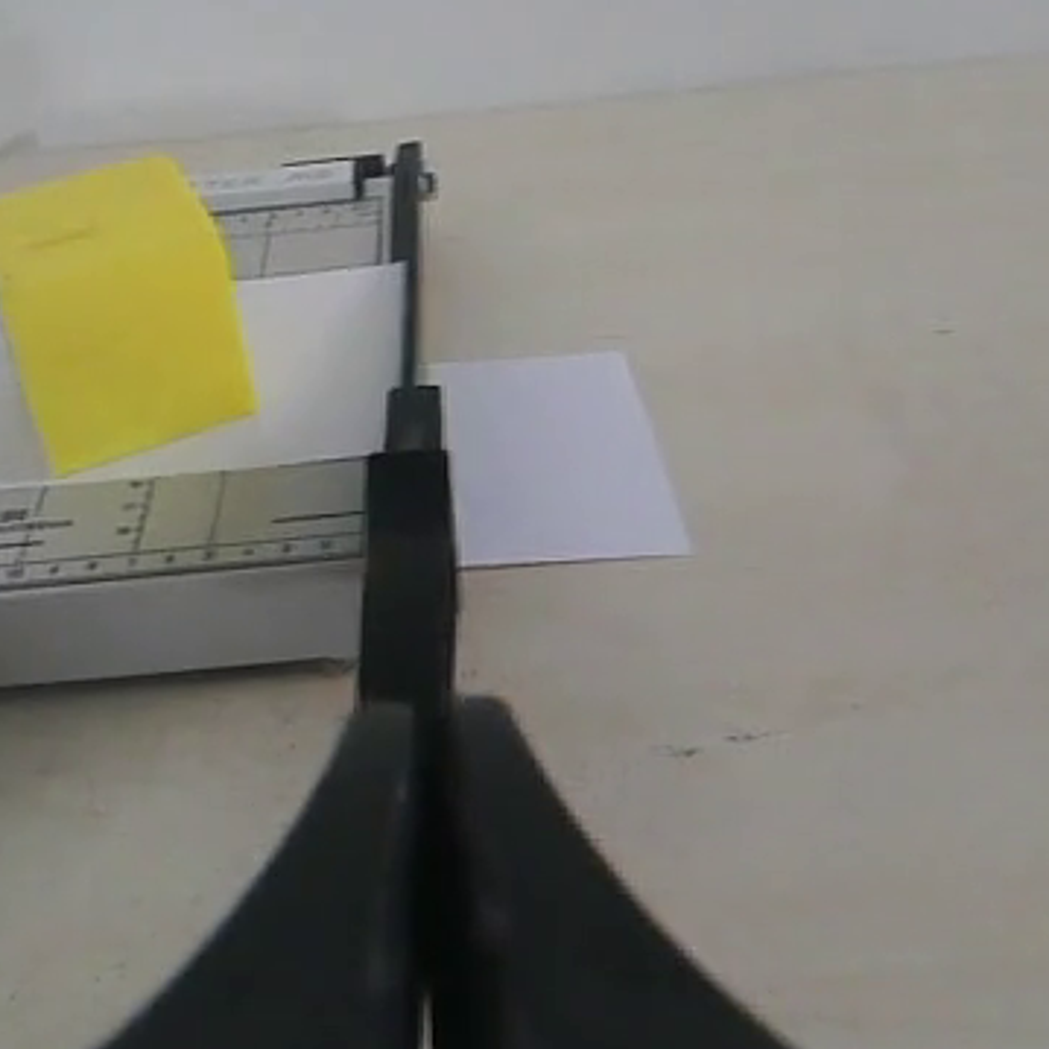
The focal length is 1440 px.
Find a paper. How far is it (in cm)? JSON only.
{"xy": [106, 261], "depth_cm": 37.9}
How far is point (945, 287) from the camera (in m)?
0.503
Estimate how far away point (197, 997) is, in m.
0.075
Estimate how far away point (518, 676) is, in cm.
37.4
